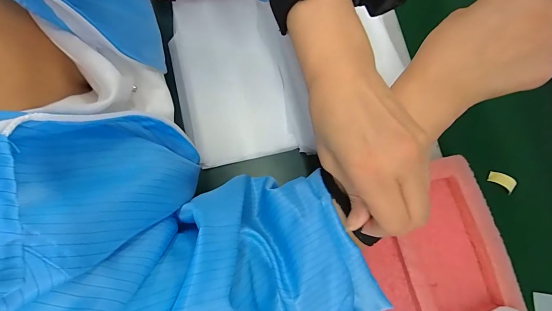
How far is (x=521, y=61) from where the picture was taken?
0.666 feet

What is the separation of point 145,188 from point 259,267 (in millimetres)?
106

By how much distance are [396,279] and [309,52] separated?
0.842ft

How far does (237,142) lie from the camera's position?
0.36 meters

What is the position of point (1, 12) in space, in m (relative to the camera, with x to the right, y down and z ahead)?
(-0.159, -0.083, 0.172)

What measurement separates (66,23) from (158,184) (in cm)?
12.1

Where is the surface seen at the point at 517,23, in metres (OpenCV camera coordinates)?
(0.162, -0.088, 0.199)

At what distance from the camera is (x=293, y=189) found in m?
0.27

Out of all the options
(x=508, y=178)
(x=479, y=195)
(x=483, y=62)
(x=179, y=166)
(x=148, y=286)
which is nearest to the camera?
(x=148, y=286)

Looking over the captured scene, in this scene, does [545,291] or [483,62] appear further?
[545,291]

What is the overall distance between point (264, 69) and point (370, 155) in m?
0.24

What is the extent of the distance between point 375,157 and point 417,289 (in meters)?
0.20

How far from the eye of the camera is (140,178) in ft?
0.68

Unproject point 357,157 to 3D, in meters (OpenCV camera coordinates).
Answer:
(0.050, 0.001, 0.181)

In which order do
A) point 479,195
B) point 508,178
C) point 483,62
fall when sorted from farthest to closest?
point 508,178
point 479,195
point 483,62

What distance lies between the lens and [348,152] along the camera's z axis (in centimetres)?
18.5

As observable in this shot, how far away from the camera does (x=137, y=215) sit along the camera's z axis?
197mm

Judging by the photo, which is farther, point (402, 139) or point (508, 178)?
point (508, 178)

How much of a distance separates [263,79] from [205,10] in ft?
0.40

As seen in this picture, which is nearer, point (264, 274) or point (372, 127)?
point (372, 127)

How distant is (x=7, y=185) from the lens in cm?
12.5

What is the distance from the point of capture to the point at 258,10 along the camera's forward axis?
1.256 ft

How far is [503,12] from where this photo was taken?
0.665 ft
